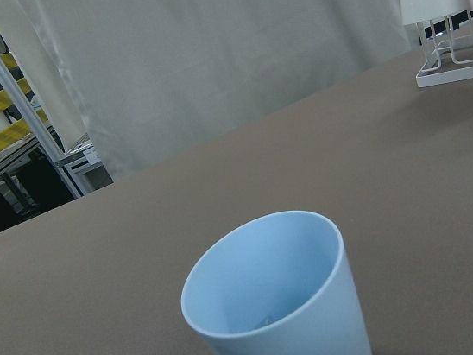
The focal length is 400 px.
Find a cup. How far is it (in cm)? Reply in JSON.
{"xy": [268, 286], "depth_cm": 22.0}
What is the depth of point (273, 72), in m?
1.208
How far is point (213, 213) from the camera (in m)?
0.430
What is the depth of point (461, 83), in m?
0.467
